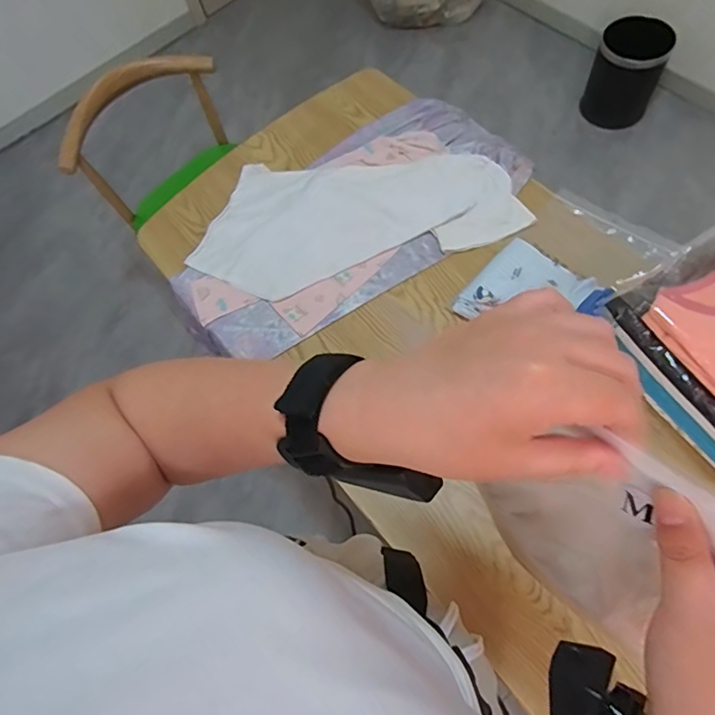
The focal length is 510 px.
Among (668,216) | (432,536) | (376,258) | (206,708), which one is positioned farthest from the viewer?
(668,216)

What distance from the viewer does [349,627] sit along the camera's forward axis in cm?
25.4

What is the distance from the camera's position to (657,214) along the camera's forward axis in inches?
65.78

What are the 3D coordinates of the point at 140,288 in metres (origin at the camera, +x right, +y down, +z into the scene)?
(-0.738, -0.233, 1.730)

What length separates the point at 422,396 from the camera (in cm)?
22.5

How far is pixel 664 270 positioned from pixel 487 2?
87.64 inches

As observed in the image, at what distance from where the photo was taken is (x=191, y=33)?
2410mm

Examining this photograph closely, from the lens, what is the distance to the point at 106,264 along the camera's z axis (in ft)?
6.632

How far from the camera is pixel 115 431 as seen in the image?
0.971ft

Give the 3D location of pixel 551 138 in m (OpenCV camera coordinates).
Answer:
(0.731, -0.823, 1.912)

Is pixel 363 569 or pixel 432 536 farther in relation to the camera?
pixel 432 536

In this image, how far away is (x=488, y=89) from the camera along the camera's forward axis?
77.88 inches

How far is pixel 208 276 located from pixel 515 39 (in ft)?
6.852

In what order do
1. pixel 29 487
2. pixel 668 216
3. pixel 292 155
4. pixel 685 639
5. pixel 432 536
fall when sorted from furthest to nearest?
pixel 668 216 → pixel 292 155 → pixel 432 536 → pixel 29 487 → pixel 685 639

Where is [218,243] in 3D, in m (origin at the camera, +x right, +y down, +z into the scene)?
(-0.246, -0.201, 0.898)

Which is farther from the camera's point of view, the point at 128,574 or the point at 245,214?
the point at 245,214

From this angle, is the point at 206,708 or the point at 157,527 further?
the point at 157,527

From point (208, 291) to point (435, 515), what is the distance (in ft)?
1.714

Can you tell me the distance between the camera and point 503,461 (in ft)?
0.725

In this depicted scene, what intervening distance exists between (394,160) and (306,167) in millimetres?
168

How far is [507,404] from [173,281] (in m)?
0.803

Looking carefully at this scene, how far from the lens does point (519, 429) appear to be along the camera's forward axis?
20.8 centimetres

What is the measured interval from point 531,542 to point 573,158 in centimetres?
186.6
